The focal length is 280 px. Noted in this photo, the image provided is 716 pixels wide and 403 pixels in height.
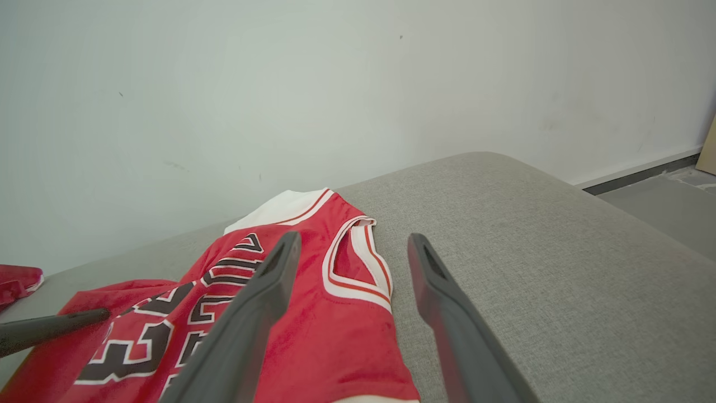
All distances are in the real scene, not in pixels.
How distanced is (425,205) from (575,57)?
580 millimetres

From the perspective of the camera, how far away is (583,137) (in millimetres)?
672

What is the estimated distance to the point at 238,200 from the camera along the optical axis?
65.2cm

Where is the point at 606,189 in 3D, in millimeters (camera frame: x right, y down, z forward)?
(698, -96, 736)

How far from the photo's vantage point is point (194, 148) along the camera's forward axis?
0.58 m

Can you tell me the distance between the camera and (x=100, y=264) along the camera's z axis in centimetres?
43.7

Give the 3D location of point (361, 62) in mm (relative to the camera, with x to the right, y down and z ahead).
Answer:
(9, -323, 542)

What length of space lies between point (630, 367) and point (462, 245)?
0.456 ft

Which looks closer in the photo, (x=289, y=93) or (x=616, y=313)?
(x=616, y=313)

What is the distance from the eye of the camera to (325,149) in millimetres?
619

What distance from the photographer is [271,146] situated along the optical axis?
0.60 metres

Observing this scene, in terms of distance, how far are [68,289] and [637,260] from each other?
0.67 m

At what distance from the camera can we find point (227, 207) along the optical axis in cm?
65.9

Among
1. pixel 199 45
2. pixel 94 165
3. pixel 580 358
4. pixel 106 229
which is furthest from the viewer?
pixel 106 229

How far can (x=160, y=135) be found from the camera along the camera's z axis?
1.850 ft

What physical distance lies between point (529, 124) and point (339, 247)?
619mm

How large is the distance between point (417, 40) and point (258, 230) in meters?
0.50

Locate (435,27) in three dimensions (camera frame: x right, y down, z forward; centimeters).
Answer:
(15.5, -38.5, 52.6)

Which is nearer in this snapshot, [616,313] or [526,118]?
[616,313]

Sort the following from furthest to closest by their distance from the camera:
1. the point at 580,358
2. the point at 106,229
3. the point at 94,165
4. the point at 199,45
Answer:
the point at 106,229, the point at 94,165, the point at 199,45, the point at 580,358

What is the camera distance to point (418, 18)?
51.6cm

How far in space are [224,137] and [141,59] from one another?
7.70 inches
